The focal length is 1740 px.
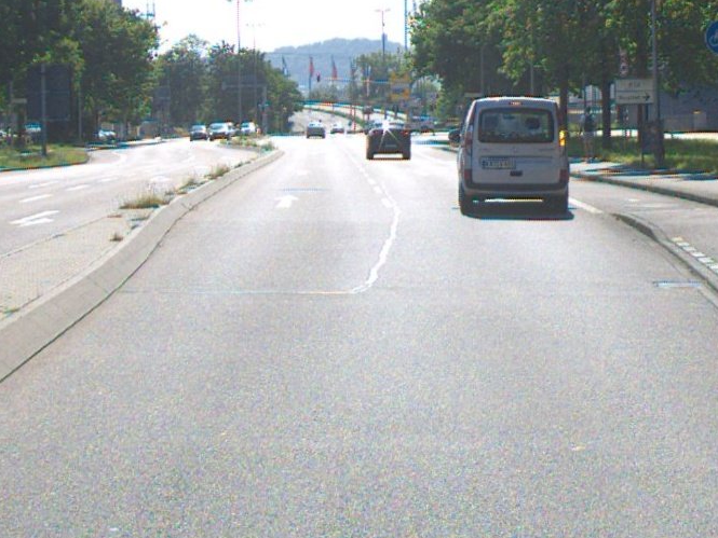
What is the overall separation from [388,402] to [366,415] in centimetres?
43

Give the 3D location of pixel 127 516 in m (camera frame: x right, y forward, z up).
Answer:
(-0.87, 6.75, -0.88)

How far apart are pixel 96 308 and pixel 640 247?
27.0ft

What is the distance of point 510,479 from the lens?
7.42 metres

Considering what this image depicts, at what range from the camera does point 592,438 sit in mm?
8336

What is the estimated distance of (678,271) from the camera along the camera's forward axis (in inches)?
688

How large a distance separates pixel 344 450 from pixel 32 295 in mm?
5694

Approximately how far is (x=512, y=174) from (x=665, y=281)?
10667 mm

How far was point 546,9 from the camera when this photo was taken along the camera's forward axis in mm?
71868

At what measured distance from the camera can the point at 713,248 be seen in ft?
64.2

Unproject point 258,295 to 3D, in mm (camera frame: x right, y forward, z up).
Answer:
(-842, 14876, -214)

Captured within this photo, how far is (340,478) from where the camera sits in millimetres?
7484

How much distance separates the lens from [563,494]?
23.3ft

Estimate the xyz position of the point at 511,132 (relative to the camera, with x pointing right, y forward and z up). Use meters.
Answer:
(2.39, 27.28, 2.04)

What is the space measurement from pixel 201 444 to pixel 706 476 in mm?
2367

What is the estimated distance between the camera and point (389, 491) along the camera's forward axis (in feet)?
23.6

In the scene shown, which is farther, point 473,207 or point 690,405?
point 473,207

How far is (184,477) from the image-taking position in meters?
7.47

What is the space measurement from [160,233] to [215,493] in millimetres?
14702
